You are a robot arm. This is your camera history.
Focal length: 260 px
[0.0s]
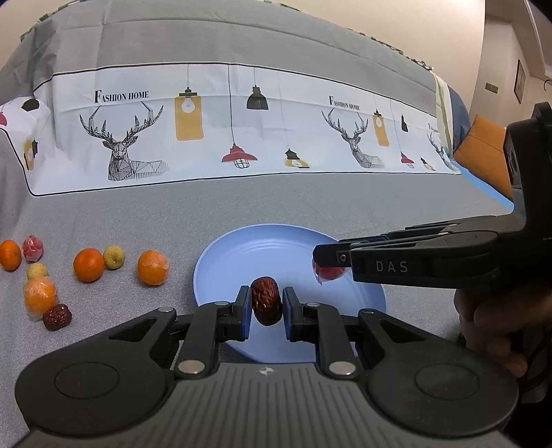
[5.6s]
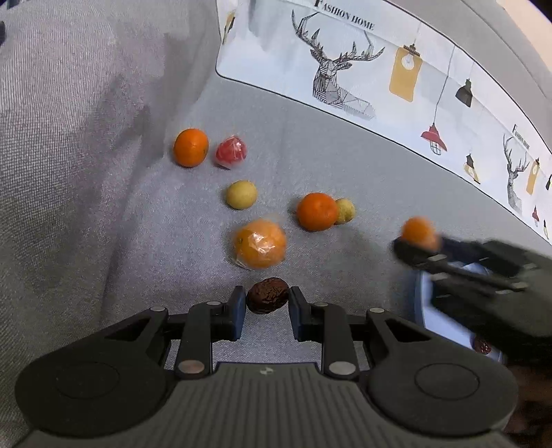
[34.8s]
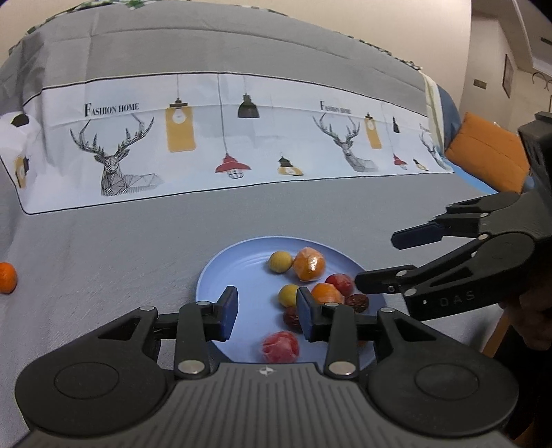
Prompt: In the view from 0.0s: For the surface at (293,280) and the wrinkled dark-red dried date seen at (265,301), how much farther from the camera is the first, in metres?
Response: 0.142 m

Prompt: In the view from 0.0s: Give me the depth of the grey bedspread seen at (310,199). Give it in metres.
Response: 0.459 m

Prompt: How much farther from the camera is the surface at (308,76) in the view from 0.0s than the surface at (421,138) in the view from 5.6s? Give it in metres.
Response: 0.205 m

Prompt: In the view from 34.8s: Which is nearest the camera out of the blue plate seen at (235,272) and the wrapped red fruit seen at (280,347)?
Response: the wrapped red fruit

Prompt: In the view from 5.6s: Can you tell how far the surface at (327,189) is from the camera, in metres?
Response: 0.280 m

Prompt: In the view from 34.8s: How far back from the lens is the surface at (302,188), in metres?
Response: 0.529 m

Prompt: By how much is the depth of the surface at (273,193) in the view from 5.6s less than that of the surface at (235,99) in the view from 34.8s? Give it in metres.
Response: 0.300 m

